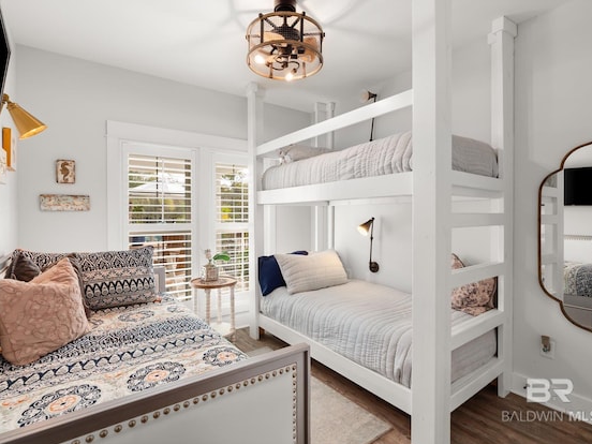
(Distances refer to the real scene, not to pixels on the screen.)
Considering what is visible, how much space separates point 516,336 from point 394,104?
1.78 meters

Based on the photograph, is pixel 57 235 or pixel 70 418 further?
pixel 57 235

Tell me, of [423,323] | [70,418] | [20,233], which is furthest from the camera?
[20,233]

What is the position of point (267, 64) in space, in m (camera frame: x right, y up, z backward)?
(-0.18, 0.99, -2.03)

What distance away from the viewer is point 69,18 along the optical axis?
2.13 meters

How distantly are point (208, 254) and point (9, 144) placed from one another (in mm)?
1601

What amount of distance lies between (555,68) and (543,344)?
1.75m

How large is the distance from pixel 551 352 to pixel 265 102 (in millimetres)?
3451

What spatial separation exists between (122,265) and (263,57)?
166 cm

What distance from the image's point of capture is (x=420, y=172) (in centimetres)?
161

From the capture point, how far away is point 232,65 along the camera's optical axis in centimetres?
282

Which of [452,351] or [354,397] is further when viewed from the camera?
[354,397]

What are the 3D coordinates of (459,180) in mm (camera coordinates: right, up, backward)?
(875, 221, -1740)

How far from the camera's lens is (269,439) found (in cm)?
108

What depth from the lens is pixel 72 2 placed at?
1.95 meters

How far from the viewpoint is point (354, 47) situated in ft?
8.32

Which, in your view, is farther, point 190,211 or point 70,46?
point 190,211

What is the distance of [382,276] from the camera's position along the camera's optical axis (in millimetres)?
3189

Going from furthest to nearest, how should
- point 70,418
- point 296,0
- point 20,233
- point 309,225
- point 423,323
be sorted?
point 309,225 > point 20,233 > point 296,0 > point 423,323 > point 70,418

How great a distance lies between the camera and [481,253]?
2.49 m

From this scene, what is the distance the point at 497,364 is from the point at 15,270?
2.96 meters

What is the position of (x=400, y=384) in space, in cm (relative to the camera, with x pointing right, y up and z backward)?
(58, -90, -181)

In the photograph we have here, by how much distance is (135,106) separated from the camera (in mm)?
2950
